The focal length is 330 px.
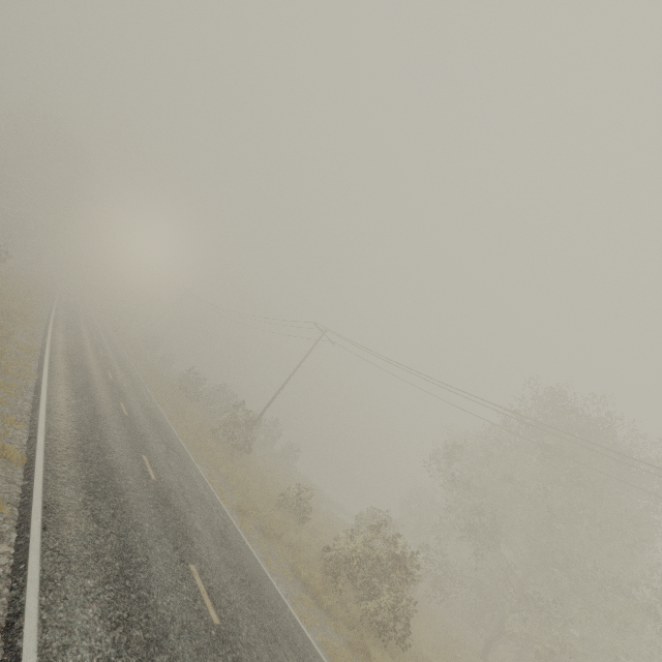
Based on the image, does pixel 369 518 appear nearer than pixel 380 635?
No

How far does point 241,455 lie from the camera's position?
25719mm

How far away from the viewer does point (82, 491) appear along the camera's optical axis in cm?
836

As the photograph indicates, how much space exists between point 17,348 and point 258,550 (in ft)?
46.7

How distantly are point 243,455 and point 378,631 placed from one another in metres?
16.6

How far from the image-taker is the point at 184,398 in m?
31.1

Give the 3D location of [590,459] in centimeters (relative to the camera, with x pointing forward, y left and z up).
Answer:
(1739, -1361, -677)

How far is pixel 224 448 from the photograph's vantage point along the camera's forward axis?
24.3 metres

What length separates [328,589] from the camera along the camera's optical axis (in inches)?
533

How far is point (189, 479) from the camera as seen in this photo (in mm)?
13914

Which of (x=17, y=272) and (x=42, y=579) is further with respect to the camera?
(x=17, y=272)

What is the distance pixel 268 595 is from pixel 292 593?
81.9 inches

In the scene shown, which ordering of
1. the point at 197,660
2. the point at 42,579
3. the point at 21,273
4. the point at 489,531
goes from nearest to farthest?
the point at 42,579 → the point at 197,660 → the point at 489,531 → the point at 21,273

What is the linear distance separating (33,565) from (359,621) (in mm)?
11601

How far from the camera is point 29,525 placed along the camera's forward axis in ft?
21.2

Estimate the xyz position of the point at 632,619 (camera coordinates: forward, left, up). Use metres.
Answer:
(13.94, -12.70, -12.13)

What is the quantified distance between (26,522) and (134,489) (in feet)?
12.1

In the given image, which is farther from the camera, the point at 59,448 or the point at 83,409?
the point at 83,409

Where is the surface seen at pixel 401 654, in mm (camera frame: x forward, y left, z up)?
(12039, -2577, -11757)

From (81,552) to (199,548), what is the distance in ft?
11.7

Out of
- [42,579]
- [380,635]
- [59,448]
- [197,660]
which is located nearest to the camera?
[42,579]
